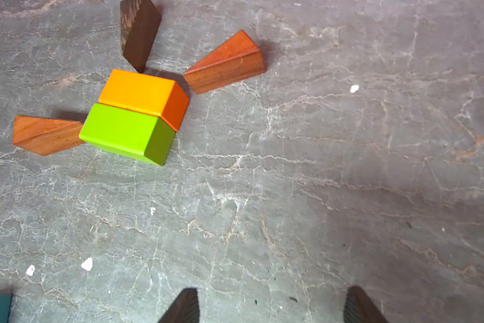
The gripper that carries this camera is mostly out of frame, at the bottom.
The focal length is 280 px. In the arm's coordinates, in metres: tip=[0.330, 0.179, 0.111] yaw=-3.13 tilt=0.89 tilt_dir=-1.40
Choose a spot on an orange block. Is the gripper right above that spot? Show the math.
Orange block: at (141, 93)
Spot straight below the gripper: (297, 293)
Gap right in the image ~ -0.114 m
Gap up in the image ~ 0.130 m
Image right, in the arm's axes = (cos(yaw), sin(yaw)) = (cos(-3.13), sin(-3.13)) = (-1.000, -0.012)
Image up, in the arm's axes = (-sin(yaw), cos(yaw)) = (0.012, -1.000)
Move = gap right * image right + gap up * image up = -0.114 * (-1.000, -0.012) + 0.130 * (0.012, -1.000) = (0.116, -0.129) m
New position = tip + move = (0.330, 0.179) + (0.116, -0.129) = (0.446, 0.050) m
Length of the move = sqrt(0.116**2 + (-0.129)**2) = 0.173 m
Lined up (within 0.02 m)? 0.173 >= 0.02, so no
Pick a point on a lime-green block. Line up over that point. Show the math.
Lime-green block: at (126, 132)
Spot straight below the gripper: (297, 293)
Gap right in the image ~ -0.122 m
Gap up in the image ~ 0.099 m
Image right, in the arm's axes = (cos(yaw), sin(yaw)) = (cos(-3.13), sin(-3.13)) = (-1.000, -0.012)
Image up, in the arm's axes = (-sin(yaw), cos(yaw)) = (0.012, -1.000)
Move = gap right * image right + gap up * image up = -0.122 * (-1.000, -0.012) + 0.099 * (0.012, -1.000) = (0.123, -0.098) m
New position = tip + move = (0.330, 0.179) + (0.123, -0.098) = (0.453, 0.081) m
Length of the move = sqrt(0.123**2 + (-0.098)**2) = 0.157 m
Already lined up (within 0.02 m)? 0.157 >= 0.02, so no
